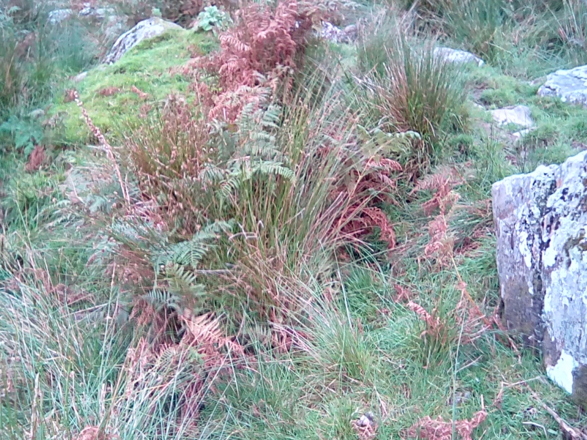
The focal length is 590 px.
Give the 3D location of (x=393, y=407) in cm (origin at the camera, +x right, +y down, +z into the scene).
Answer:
(42, 78, 246)

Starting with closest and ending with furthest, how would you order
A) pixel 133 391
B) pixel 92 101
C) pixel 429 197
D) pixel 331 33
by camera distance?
pixel 133 391
pixel 429 197
pixel 92 101
pixel 331 33

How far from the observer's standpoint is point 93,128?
3.18 m

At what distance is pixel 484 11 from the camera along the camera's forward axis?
19.9ft

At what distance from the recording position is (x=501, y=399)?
2422 mm

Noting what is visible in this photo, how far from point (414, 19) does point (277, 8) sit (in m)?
2.28

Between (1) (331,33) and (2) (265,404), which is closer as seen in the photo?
(2) (265,404)

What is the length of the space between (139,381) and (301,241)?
1.15 meters

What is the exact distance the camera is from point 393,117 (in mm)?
3902

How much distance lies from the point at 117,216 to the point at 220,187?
0.52m

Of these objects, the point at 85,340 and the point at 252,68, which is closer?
the point at 85,340

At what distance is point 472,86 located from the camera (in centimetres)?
481

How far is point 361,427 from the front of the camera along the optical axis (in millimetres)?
2347

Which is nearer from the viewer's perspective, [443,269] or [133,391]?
[133,391]

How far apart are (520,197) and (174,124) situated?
182cm

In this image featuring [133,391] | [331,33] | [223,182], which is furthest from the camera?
[331,33]

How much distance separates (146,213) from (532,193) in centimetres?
184

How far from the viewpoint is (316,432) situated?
2335 mm

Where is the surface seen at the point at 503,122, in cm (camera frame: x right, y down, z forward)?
(152, -71, 425)

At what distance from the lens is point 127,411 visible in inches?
91.6

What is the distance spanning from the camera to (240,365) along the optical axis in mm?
2715

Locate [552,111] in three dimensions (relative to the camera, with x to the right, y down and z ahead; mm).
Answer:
(1904, -798, 4342)

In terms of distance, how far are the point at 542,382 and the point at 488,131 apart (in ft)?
6.91
